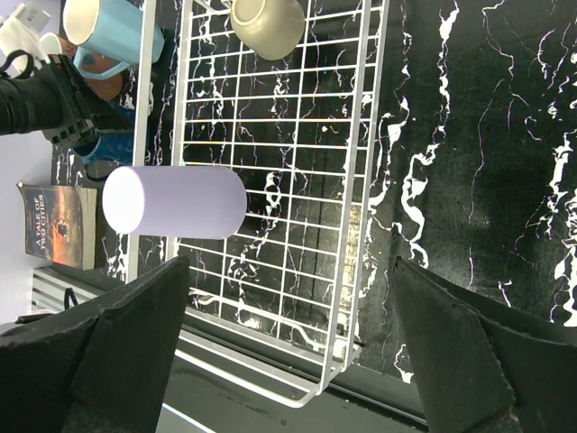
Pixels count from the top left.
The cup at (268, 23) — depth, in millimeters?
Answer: approximately 332 mm
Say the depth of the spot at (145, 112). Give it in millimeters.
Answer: approximately 406 mm
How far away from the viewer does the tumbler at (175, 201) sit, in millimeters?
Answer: approximately 324 mm
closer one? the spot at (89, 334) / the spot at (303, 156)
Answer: the spot at (89, 334)
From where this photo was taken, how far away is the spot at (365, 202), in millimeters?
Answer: approximately 325 mm
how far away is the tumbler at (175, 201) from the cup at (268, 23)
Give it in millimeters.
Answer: approximately 190 mm
